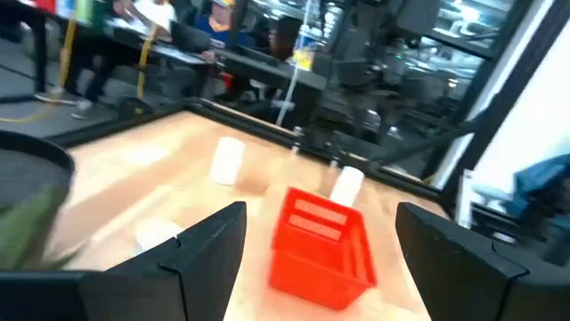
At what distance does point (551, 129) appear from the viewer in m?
1.882

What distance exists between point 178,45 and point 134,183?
2.128 m

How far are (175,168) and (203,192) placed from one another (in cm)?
7.8

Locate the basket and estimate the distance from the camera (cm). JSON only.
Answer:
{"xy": [321, 245], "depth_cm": 41.6}

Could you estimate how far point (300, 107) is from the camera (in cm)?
113.6

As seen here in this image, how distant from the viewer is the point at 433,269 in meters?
0.081

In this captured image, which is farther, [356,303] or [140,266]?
[356,303]

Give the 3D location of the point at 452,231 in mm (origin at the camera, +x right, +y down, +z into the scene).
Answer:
(44, 18, 77)

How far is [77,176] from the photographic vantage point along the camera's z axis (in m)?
0.380

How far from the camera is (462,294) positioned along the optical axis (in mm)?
69

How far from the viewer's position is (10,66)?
8.658 ft

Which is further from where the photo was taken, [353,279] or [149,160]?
[149,160]

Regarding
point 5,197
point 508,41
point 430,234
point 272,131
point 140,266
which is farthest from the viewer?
point 508,41

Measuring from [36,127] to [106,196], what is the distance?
2206mm

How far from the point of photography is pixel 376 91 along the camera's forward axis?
1.466 ft

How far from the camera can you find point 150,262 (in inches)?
2.44

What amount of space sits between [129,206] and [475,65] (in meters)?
4.253

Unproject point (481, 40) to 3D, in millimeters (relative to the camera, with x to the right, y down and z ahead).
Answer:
(2378, -1507, 3500)
